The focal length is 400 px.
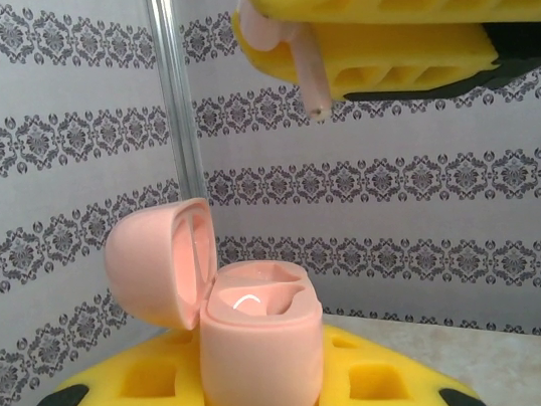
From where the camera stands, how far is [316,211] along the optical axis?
689mm

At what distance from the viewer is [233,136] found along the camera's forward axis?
0.717m

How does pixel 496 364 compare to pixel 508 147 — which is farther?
pixel 508 147

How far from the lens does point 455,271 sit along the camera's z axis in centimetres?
61.7

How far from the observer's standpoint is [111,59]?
0.613 meters

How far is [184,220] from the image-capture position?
0.076 meters

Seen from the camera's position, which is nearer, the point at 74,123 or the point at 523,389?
the point at 523,389

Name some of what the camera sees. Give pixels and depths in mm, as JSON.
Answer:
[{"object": "pale pink earbud", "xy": [306, 66], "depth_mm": 82}, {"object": "pale pink charging case", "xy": [261, 354], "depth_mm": 56}]

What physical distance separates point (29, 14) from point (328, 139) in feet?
1.488

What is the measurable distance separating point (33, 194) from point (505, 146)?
2.070ft

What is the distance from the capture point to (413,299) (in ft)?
2.154

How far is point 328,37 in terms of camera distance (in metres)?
0.089

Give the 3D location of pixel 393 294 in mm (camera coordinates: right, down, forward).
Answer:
(207, 154, 669)

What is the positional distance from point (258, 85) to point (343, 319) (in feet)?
1.337

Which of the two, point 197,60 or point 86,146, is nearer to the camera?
point 86,146

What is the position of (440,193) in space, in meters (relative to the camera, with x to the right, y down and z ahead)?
(0.255, -0.014, 0.596)

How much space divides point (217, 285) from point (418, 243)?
61.1 cm

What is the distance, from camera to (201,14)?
68.0 cm
